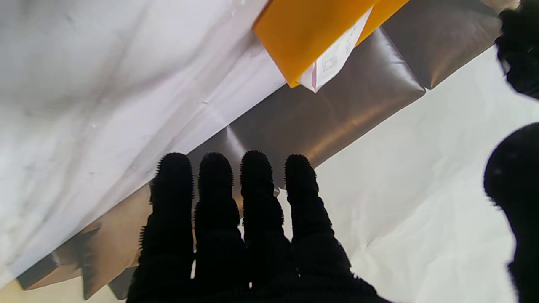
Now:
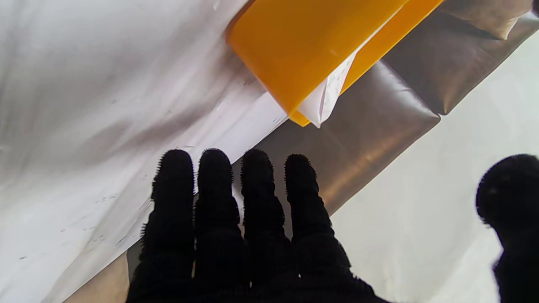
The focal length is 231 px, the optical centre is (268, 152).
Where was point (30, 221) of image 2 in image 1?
[103, 148]
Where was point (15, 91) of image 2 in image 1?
[120, 71]
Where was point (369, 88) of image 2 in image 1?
[366, 57]
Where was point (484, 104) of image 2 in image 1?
[469, 82]
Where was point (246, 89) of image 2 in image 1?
[252, 60]
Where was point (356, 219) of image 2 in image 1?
[336, 172]
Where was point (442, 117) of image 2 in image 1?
[427, 90]
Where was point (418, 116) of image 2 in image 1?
[406, 88]
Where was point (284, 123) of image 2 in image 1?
[285, 86]
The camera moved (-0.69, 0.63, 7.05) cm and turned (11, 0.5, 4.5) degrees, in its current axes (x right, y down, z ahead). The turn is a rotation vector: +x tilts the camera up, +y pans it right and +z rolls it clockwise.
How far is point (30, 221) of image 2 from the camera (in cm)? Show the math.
Same point in image 1: (103, 148)
Lens distortion: small
Corrected for the turn = (103, 148) rotated by (-11, -0.5, -4.5) degrees = (98, 206)
Shift in x = 98 - 30 = 68 px
Pixels from centre = 98 - 268 = -170 px
Depth = (focal length * move right - pixels from centre * move ahead) / shift = (231 * (-0.69) - (-170) * 7.05) / 68 = (-159.39 - (-1198.5)) / 68 = 1039.11 / 68 = 15.3 cm
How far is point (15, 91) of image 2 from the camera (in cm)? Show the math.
Same point in image 1: (120, 71)
Lens distortion: too large to triangulate
Depth by eye ≈ 8.2 cm
